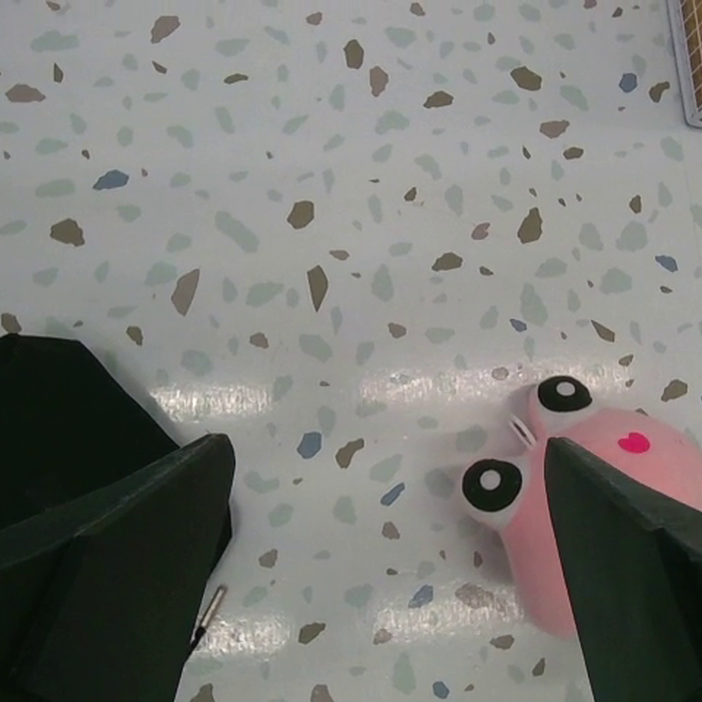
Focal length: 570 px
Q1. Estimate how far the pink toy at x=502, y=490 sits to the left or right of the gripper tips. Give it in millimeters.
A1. Right 48mm

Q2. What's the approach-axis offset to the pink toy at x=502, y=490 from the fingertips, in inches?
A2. 2.0in

